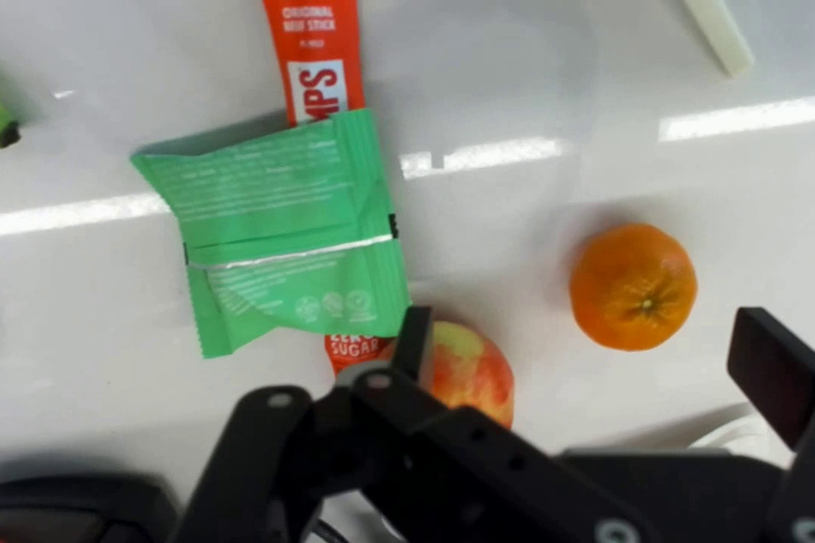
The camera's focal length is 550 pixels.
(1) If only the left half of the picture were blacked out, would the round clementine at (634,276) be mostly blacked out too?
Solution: no
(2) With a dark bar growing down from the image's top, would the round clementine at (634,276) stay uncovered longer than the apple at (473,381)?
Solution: no
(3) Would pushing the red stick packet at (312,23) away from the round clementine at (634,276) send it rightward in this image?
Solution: no
